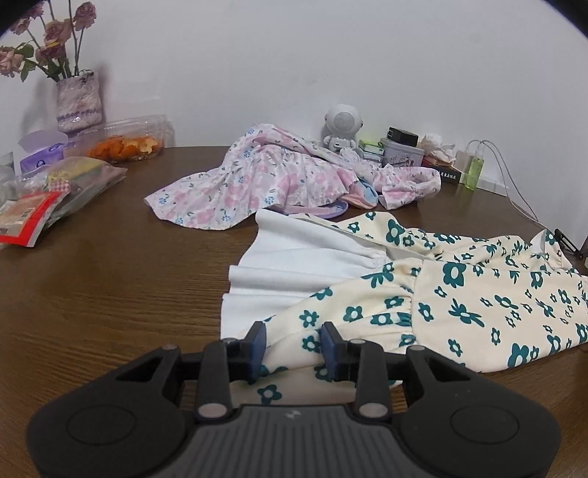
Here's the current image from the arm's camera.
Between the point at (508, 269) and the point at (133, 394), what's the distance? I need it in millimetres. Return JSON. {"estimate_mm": 396}
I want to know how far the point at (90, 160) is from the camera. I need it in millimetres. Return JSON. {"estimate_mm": 361}
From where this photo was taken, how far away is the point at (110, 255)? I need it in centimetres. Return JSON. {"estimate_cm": 22.9}
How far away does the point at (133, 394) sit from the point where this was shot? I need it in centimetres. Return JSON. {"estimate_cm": 5.8}
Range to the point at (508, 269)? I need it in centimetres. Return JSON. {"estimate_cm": 28.1}
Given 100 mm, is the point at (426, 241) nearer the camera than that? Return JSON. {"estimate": false}
